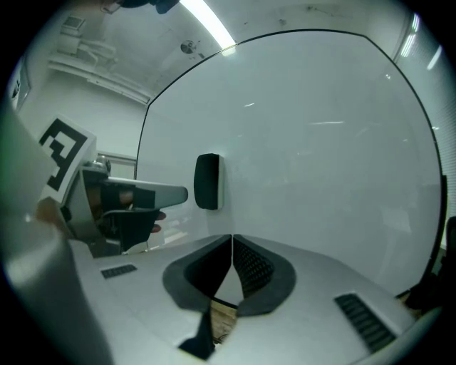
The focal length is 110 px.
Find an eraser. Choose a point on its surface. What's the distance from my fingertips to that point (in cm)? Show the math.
Where the fingertips would meet: at (223, 232), depth ≈ 10.7 cm
Eraser: at (208, 180), depth ≈ 20.3 cm
Forward = object depth − fingertip depth = 20.3 − 10.7 = 9.6 cm
Right of the fingertips ≈ -3.4 cm
Down from the fingertips ≈ -5.4 cm
Distance = √(forward² + right² + down²) = √(9.6² + (-3.4)² + (-5.4)²) = 11.5 cm
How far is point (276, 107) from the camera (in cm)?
17.9
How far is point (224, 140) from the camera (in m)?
0.23
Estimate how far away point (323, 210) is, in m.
0.14
